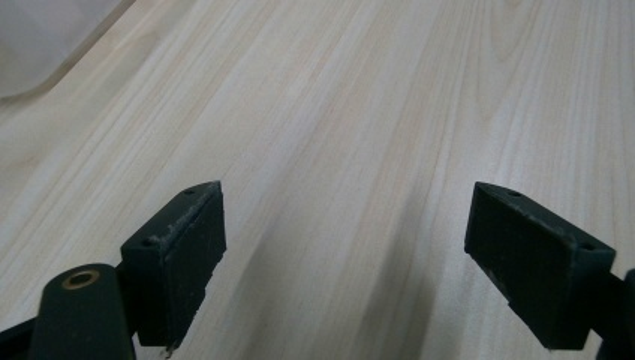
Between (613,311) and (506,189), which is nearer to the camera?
(613,311)

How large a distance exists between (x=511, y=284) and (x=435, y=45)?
0.424 feet

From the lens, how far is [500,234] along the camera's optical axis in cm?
8.1

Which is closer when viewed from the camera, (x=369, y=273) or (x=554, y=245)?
(x=554, y=245)

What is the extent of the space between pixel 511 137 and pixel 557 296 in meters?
0.10

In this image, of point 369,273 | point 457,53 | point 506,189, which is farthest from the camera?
point 457,53

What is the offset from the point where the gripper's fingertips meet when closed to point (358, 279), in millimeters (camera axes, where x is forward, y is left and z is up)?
(3, -5, -28)

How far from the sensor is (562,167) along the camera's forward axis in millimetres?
138

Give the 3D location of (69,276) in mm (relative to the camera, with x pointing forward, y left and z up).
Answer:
(62, 48, -18)

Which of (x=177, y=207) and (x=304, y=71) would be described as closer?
(x=177, y=207)

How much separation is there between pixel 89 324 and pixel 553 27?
230 millimetres

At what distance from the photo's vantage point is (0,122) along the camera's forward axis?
0.460ft

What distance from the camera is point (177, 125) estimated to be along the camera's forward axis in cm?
14.2

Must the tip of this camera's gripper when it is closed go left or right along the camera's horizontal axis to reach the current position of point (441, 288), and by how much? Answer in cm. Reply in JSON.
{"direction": "right", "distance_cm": 3.5}

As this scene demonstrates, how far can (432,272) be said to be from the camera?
11.8 cm

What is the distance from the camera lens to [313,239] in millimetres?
123

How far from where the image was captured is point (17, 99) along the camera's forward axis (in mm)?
145

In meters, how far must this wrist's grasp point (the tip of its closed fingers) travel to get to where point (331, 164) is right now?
0.03

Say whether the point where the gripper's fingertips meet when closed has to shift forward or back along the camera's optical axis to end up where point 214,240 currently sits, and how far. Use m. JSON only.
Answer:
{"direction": "back", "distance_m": 0.026}

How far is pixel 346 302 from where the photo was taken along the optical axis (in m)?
0.11

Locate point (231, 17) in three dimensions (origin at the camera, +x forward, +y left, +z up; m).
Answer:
(0.171, 0.045, 0.086)

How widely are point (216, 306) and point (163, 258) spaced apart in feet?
0.18

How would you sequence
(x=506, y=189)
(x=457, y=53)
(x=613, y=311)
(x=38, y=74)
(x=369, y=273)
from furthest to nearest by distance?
(x=457, y=53), (x=38, y=74), (x=369, y=273), (x=506, y=189), (x=613, y=311)

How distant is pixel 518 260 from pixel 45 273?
0.492ft

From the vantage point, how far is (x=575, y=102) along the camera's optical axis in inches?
6.02

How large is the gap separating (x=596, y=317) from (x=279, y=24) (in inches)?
6.64

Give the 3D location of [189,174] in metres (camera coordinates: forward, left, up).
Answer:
(0.132, 0.052, 0.002)
